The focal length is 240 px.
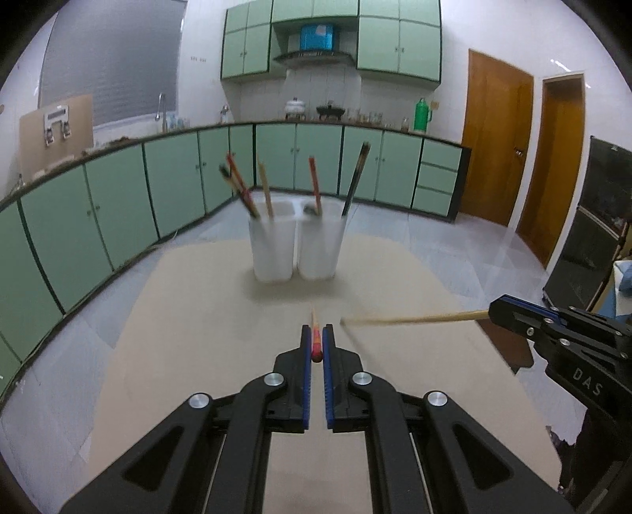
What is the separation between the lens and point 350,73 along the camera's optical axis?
1969 millimetres

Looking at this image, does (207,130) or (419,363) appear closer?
(419,363)

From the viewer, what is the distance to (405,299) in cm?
38.1

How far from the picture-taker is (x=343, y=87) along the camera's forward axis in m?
2.08

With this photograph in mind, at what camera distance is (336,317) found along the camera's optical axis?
0.34 meters

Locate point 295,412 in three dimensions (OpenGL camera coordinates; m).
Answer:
(-0.007, -0.048, -0.070)

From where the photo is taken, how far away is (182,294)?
357mm

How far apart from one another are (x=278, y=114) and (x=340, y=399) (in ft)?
10.05

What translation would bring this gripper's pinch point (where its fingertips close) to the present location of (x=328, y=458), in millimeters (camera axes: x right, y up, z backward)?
(13, -148, -50)

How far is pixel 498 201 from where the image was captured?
7.151 feet

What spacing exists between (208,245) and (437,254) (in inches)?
60.25

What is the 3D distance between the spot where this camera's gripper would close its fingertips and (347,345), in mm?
187

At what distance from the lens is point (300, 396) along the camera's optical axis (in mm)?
77

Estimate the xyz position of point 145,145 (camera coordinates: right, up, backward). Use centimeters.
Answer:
(-104.7, 76.1, -108.1)

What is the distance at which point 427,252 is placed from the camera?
1557mm

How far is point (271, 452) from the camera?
0.596ft

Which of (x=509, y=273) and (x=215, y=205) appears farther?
(x=215, y=205)

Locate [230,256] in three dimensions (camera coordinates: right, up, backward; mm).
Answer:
(-168, 25, -457)

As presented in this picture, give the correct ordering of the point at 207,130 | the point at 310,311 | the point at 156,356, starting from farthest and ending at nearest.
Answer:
the point at 207,130, the point at 310,311, the point at 156,356

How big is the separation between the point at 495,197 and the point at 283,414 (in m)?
3.12

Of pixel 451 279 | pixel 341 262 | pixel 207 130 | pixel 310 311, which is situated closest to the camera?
pixel 310 311

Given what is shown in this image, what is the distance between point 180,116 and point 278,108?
3.892 feet

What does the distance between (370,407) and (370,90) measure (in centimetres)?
281.4

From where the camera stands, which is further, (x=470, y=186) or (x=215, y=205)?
(x=470, y=186)

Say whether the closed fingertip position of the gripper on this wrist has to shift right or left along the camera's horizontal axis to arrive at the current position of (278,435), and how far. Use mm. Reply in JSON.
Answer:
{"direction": "left", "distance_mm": 37}

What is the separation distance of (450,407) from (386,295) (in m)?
0.34

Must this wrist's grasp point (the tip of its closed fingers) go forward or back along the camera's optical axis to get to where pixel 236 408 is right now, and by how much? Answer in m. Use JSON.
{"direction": "back", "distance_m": 0.064}
